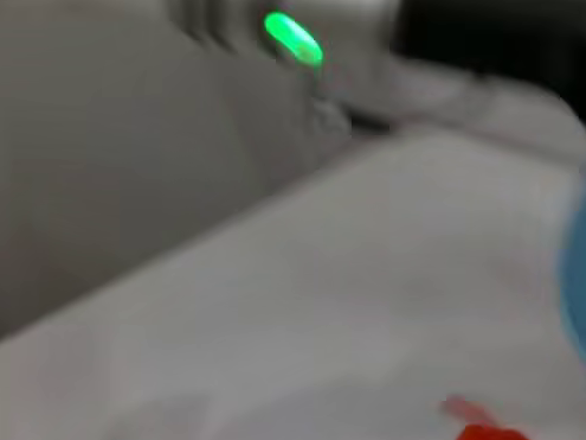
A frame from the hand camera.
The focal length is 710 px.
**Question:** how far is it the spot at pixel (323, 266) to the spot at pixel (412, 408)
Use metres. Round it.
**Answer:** It's about 0.18 metres.

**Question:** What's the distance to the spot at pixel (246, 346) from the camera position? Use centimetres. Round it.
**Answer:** Approximately 51 centimetres.

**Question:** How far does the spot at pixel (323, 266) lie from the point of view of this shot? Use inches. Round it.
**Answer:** Approximately 22 inches.

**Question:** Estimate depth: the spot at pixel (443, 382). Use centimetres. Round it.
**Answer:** About 42 centimetres.

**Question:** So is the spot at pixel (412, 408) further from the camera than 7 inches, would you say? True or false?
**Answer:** True

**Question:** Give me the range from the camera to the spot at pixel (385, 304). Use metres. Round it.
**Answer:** It's roughly 0.50 metres from the lens.

